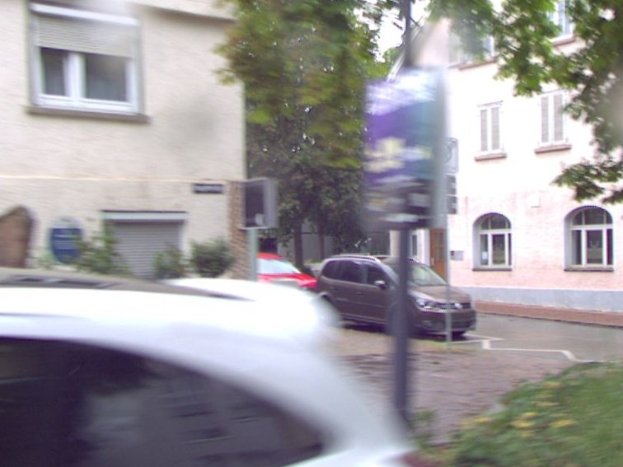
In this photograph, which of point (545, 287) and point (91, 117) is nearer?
point (91, 117)

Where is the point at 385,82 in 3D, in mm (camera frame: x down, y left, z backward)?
(-836, -426, -4760)

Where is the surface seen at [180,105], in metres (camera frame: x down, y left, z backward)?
(-1.78, 1.91, -11.93)

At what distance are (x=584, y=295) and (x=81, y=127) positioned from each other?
1614cm

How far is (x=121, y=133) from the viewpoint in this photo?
1139cm

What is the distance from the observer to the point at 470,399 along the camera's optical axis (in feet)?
28.5

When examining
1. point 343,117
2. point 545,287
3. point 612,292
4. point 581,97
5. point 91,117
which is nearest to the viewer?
point 581,97

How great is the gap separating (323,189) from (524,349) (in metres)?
18.9

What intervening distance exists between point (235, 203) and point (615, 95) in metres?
5.64

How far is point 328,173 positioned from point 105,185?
22.5 m

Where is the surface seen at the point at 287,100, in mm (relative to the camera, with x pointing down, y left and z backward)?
(-1357, 259, -8739)

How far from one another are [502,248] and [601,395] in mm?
20760

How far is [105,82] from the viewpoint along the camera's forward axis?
1161cm

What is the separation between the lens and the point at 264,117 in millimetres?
9013

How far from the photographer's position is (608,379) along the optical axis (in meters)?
7.99

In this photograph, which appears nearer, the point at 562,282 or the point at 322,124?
the point at 562,282

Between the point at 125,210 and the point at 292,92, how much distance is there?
12.2 ft

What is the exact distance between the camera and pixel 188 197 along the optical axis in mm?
11876

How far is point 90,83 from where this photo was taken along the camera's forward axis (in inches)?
450

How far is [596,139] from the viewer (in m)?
10.2

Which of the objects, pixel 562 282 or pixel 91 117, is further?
pixel 562 282

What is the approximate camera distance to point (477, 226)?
25977mm

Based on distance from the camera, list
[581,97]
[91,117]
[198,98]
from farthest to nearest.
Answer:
[198,98] > [91,117] > [581,97]
